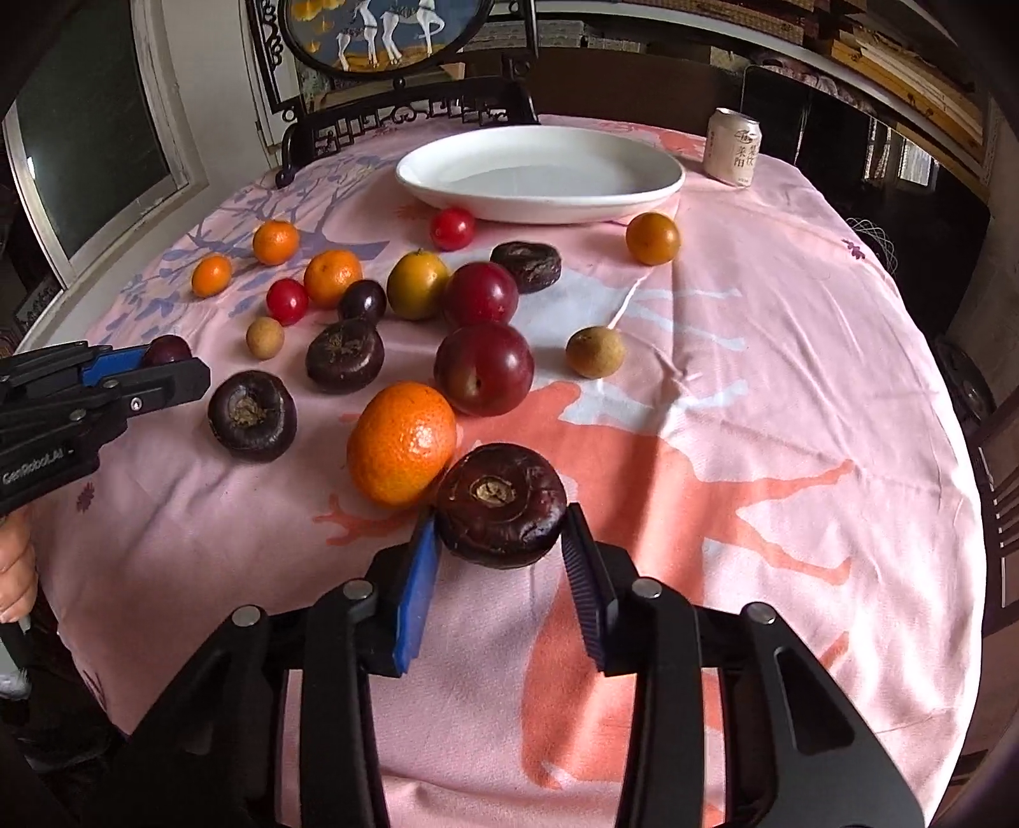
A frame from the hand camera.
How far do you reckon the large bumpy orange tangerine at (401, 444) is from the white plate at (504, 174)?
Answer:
~32.9 centimeters
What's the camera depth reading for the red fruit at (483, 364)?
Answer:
~14.7 centimeters
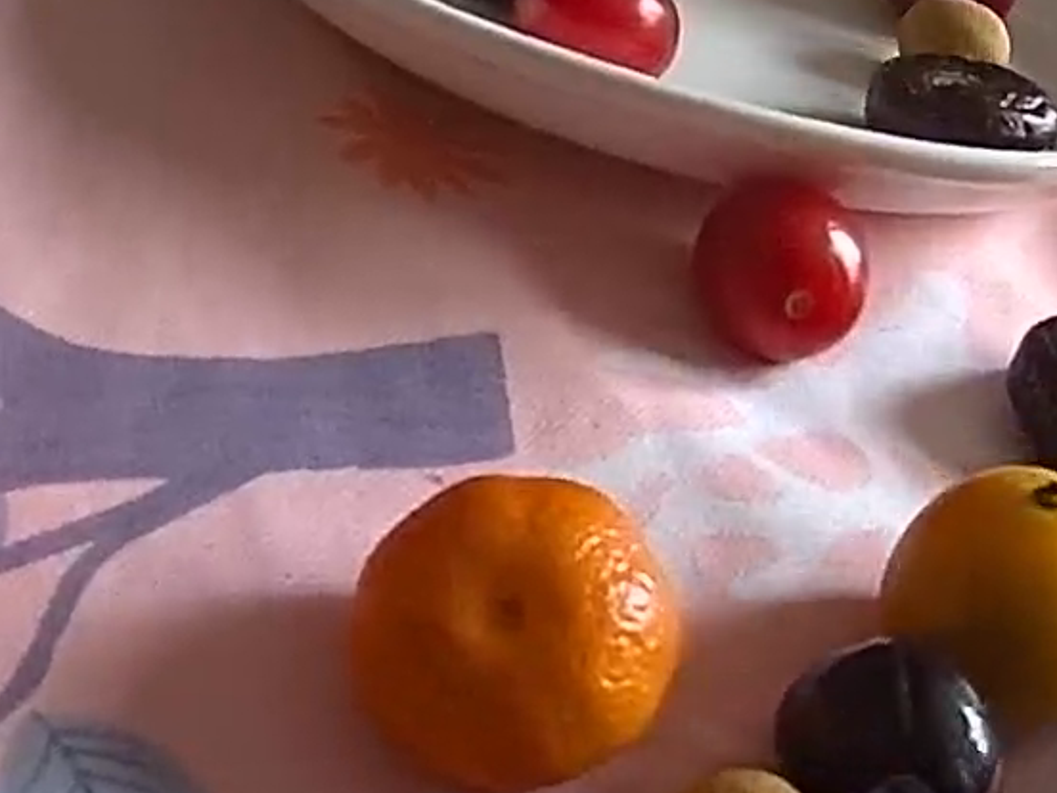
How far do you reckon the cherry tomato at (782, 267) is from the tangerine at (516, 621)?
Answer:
~8.7 centimeters
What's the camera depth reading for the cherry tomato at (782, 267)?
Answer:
~18.2 centimeters
